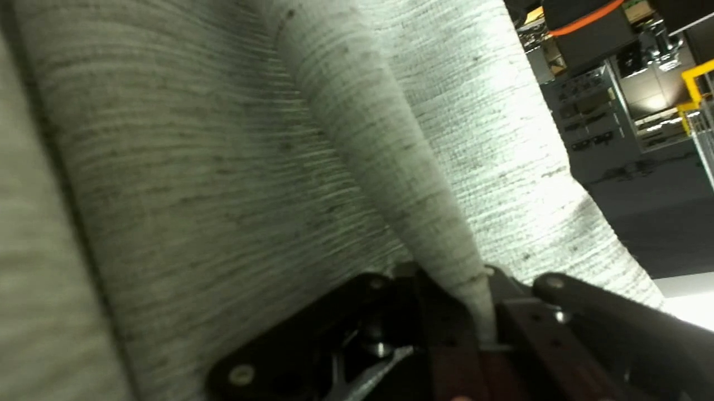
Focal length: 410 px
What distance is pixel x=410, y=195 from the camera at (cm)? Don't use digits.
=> eleven centimetres
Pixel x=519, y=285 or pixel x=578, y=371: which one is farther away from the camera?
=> pixel x=519, y=285
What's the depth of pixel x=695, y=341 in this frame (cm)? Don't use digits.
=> nine centimetres
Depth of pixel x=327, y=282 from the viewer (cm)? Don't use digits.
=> thirteen centimetres
